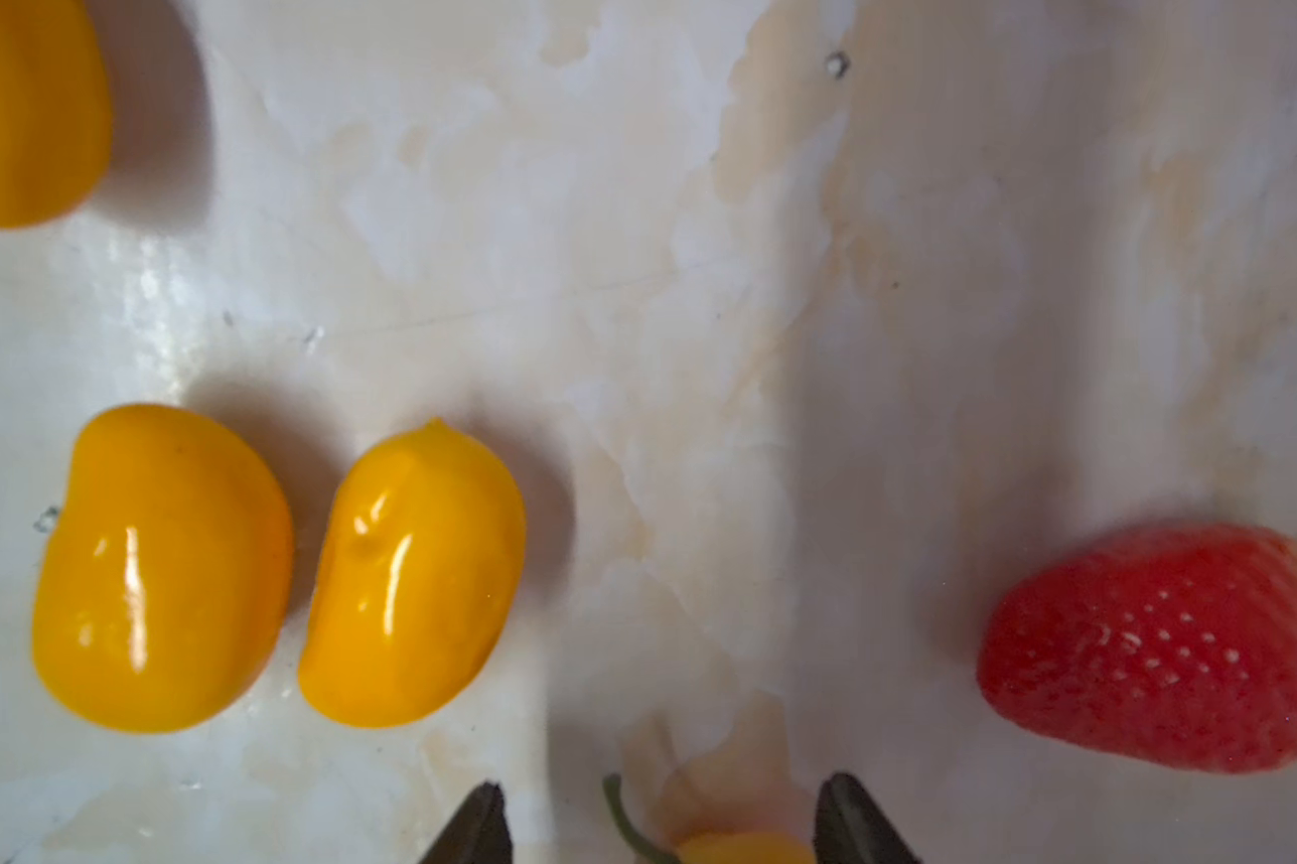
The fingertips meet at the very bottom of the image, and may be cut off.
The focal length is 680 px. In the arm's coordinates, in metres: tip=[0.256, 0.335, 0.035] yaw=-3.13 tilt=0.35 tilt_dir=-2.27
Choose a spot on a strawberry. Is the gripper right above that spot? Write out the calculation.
Strawberry: pixel (1188, 650)
Going straight down, the gripper lands at: (640, 728)
Error right in the picture ~ 0.080 m
Error up in the picture ~ 0.019 m
Picture right, in the arm's axes = (cos(yaw), sin(yaw)) = (cos(-3.13), sin(-3.13)) = (-1.000, -0.012)
Picture up, in the arm's axes = (-sin(yaw), cos(yaw)) = (0.012, -1.000)
Move = error right * picture right + error up * picture up = 0.080 * (-1.000, -0.012) + 0.019 * (0.012, -1.000) = (-0.080, -0.020) m
Target = tip + move = (0.256, 0.335) + (-0.080, -0.020) = (0.176, 0.315) m
Length of the move = sqrt((-0.080)**2 + (-0.020)**2) = 0.082 m
Lined up (within 0.02 m)? 0.082 >= 0.02, so no
